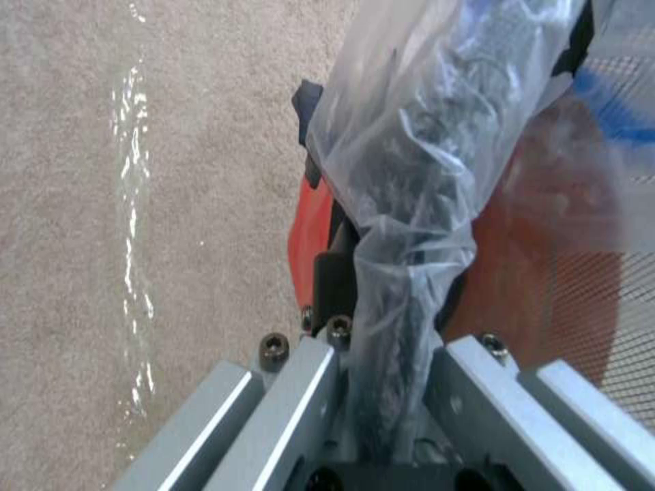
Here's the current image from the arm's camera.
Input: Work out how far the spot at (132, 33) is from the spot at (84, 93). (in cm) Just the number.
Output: 7.8
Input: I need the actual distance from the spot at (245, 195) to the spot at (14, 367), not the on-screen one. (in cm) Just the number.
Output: 26.4
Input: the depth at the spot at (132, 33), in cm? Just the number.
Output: 40.6
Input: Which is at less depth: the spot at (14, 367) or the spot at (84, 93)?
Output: spot at (14, 367)
